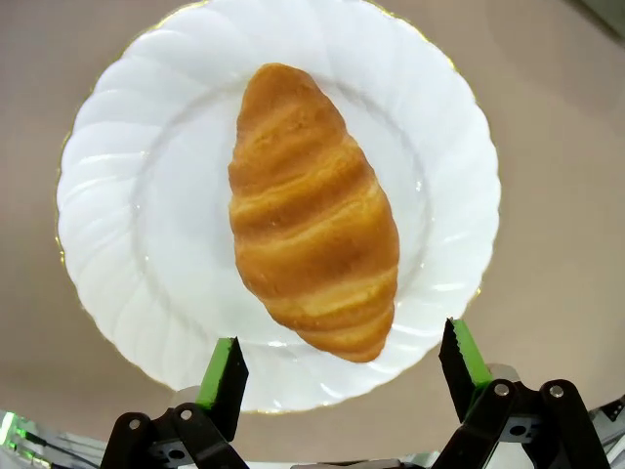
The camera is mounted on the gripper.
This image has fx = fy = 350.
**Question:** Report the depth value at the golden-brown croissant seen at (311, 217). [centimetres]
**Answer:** Its depth is about 12.6cm.

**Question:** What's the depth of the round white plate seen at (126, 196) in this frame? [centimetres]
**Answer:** Estimated at 14.4cm.

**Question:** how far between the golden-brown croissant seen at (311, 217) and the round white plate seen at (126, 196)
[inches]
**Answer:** Somewhere around 3.4in.

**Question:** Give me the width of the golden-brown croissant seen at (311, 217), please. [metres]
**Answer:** Approximately 0.065m.

